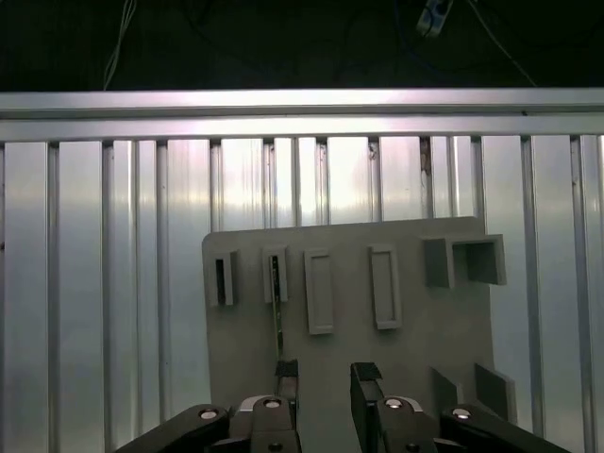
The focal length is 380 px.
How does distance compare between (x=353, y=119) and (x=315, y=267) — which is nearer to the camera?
(x=315, y=267)

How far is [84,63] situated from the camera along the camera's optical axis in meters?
1.090

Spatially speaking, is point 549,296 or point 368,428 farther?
point 549,296

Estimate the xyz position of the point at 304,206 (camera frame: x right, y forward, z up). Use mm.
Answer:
(3, 281, 19)

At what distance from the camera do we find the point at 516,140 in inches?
11.39

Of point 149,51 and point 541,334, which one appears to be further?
point 149,51

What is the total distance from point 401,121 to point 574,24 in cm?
130.0

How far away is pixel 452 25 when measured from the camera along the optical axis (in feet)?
3.721

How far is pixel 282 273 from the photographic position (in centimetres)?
24.9

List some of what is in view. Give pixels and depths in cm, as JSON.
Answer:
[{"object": "grey fixture plate", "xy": [241, 359], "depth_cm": 26.6}, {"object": "slatted aluminium bench", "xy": [95, 284], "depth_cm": 27.3}]

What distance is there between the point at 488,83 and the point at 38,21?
53.62 inches

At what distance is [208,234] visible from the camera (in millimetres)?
271

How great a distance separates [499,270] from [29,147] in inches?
13.51

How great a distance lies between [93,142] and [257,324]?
0.181 metres

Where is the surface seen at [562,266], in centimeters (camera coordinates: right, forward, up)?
(20.2, 28.6, -2.7)

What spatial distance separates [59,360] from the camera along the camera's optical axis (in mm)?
270

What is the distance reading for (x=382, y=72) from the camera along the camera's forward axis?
1117 mm

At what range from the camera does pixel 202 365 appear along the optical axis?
272 mm
